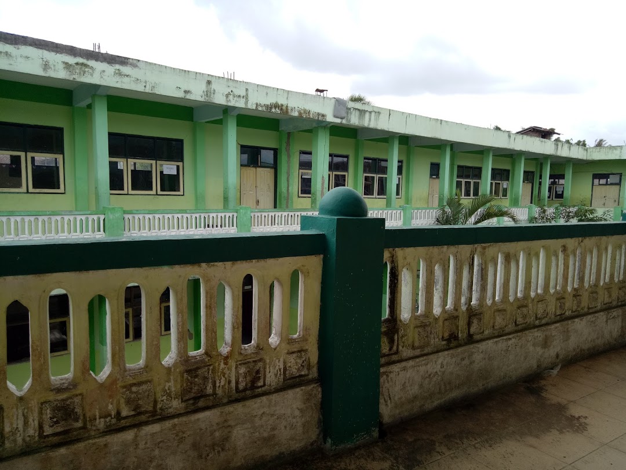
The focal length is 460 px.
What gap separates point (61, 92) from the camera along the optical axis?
34.8 feet

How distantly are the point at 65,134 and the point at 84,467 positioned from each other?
1064cm

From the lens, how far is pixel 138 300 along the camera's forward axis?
11.3m

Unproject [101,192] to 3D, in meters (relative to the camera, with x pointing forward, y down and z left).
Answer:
(10.12, -0.94, 4.70)

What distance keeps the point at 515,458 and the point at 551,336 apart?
1.68 meters

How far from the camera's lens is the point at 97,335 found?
9.39 meters

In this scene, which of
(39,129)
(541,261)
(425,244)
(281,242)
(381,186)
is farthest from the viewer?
(381,186)

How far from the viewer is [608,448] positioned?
2879 mm

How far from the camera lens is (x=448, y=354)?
11.0ft

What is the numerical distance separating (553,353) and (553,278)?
672 millimetres

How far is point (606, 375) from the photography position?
4.06m

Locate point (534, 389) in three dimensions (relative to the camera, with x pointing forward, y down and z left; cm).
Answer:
(373, 126, -181)

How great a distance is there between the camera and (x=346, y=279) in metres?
2.66

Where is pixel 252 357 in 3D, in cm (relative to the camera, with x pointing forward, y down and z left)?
(251, 67, 33)

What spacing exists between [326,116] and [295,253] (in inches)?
438

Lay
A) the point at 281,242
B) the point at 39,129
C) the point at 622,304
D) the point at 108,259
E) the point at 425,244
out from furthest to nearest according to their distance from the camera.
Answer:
the point at 39,129 → the point at 622,304 → the point at 425,244 → the point at 281,242 → the point at 108,259

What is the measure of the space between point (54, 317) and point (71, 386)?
366 inches

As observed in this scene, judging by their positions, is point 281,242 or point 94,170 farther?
point 94,170

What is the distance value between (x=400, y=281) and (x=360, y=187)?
1451 cm

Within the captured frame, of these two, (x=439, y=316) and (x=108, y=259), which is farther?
(x=439, y=316)

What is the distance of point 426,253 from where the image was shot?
10.4ft

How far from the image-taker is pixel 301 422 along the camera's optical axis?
105 inches
